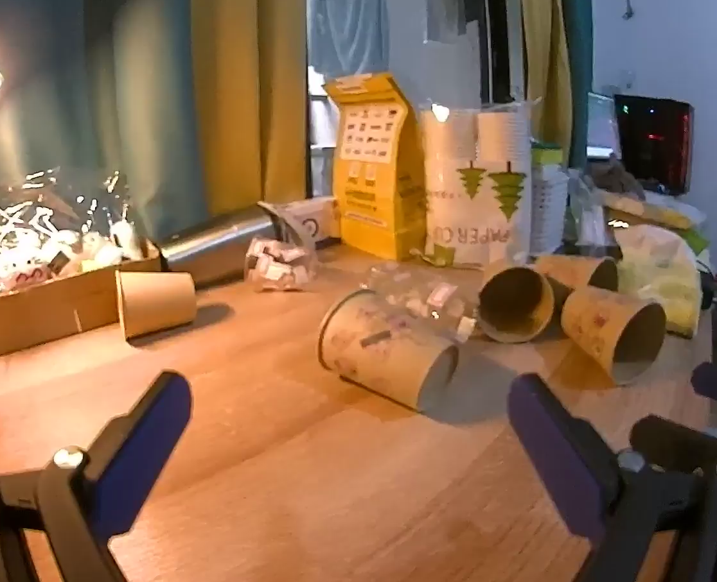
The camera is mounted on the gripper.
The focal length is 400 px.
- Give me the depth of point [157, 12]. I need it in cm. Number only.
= 32.3
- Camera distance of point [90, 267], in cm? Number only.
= 36.3
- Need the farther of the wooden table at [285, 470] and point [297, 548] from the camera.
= wooden table at [285, 470]
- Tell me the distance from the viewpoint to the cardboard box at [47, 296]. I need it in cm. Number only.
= 31.6
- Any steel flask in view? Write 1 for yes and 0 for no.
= 1
